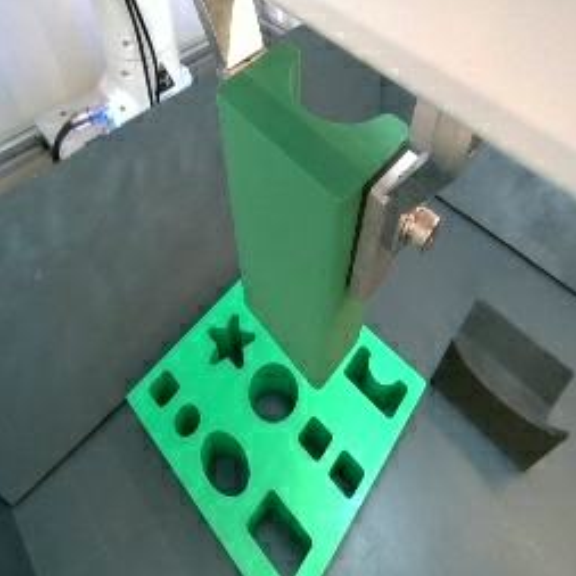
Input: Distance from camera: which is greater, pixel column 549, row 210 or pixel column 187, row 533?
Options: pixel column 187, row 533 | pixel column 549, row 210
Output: pixel column 549, row 210
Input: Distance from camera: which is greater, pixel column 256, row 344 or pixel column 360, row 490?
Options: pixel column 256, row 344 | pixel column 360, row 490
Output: pixel column 256, row 344
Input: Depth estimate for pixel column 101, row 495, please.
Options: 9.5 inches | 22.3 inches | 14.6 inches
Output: 14.6 inches
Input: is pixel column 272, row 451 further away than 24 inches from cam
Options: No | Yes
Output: No
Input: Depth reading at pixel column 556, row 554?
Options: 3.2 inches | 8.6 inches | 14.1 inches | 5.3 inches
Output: 14.1 inches
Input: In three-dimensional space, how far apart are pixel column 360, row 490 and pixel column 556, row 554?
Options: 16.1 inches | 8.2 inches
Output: 8.2 inches
